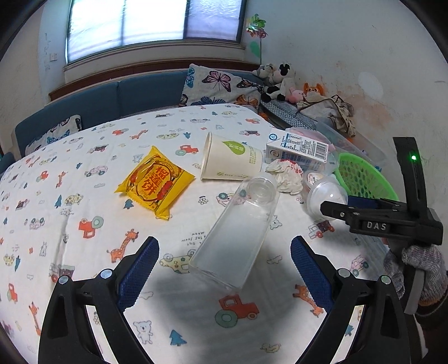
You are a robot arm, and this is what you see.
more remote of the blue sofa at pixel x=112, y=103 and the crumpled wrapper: blue sofa
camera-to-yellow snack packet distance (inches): 8.4
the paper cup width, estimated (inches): 2.3
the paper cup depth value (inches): 9.1
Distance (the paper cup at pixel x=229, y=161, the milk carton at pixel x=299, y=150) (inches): 4.7
